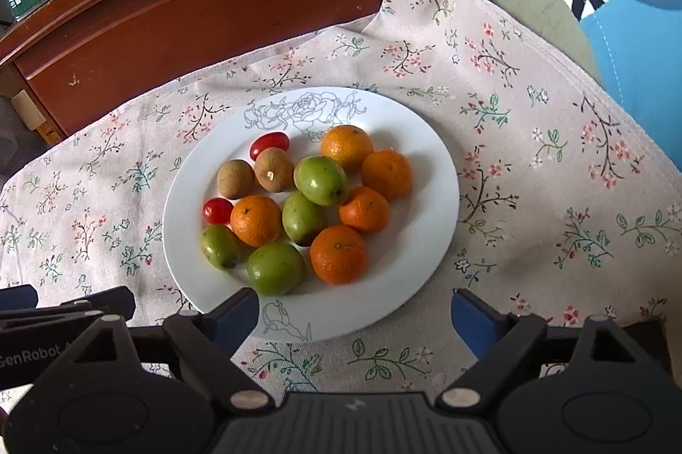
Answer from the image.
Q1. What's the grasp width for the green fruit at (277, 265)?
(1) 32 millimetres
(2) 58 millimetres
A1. (1)

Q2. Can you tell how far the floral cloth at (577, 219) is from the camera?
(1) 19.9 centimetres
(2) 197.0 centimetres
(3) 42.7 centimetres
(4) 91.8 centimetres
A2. (1)

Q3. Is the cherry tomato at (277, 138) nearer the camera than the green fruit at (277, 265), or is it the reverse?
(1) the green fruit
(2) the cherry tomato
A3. (1)

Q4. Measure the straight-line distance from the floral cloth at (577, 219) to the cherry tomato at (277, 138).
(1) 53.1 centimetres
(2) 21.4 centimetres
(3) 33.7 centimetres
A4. (2)

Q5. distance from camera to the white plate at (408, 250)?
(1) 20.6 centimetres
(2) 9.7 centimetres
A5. (1)

